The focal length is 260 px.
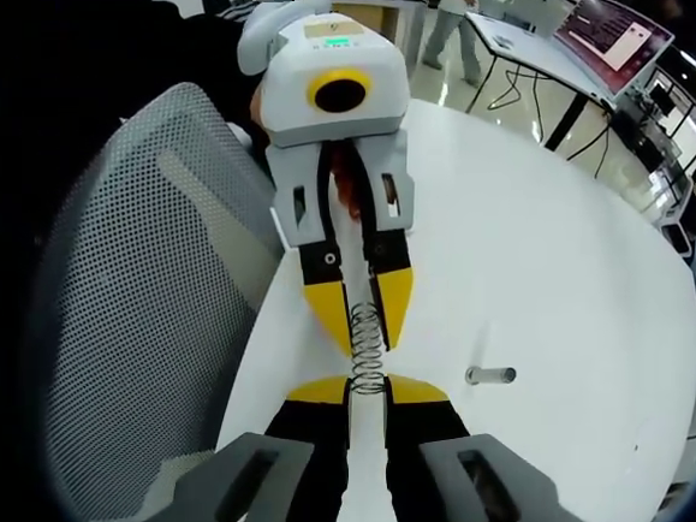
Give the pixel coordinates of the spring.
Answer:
[367,336]

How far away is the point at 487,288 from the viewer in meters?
0.22

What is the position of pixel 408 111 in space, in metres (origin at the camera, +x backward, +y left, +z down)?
(-0.338, -0.090, -0.232)

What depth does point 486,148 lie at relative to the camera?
1.003 feet

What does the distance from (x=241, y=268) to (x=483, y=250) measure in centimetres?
24.3

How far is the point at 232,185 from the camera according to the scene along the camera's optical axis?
19.6 centimetres

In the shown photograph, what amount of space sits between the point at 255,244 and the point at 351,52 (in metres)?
0.20

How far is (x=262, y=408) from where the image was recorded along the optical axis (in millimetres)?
180

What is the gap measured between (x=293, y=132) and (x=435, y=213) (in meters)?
0.18

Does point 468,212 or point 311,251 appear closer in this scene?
point 311,251

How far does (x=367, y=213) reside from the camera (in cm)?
14.8

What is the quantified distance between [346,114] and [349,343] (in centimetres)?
12.0

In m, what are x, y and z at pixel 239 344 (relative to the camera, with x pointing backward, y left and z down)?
(-0.241, 0.114, 0.087)

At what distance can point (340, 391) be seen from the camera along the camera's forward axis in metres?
0.09

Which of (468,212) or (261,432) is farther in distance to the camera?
(468,212)

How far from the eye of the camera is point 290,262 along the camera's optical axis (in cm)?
23.5

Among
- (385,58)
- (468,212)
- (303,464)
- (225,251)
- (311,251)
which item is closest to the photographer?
(303,464)

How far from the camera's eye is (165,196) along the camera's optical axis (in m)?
0.14
